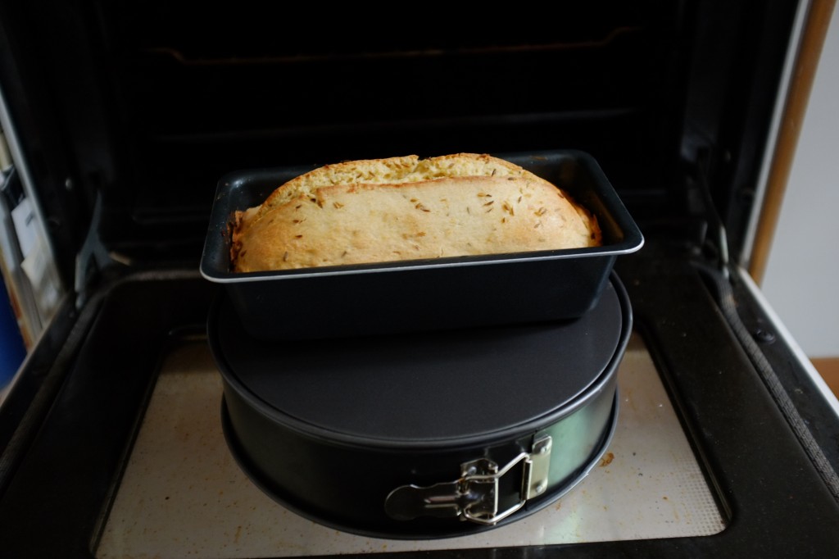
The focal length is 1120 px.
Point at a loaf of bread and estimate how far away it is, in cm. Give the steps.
Pixel: (407, 214)
Edges: (233, 224), (586, 209)
Size in pixels = √((586 - 233)² + (224 - 209)²) = 353 px
True size ≈ 21.6 cm
Depth = focal length × true size / size in pixels = 1120 × 21.6 / 353 = 68.5 cm
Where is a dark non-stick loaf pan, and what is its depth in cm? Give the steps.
Pixel: (425, 277)
Edges: (210, 280), (640, 247)
Size in pixels = √((640 - 210)² + (280 - 247)²) = 431 px
True size ≈ 26.0 cm
Depth = focal length × true size / size in pixels = 1120 × 26.0 / 431 = 67.6 cm
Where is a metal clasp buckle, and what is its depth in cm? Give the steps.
Pixel: (475, 489)
Edges: (387, 515), (549, 467)
Size in pixels = √((549 - 387)² + (515 - 467)²) = 169 px
True size ≈ 9.9 cm
Depth = focal length × true size / size in pixels = 1120 × 9.9 / 169 = 65.6 cm
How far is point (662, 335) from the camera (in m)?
0.834
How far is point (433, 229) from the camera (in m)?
0.676
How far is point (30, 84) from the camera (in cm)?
79.6
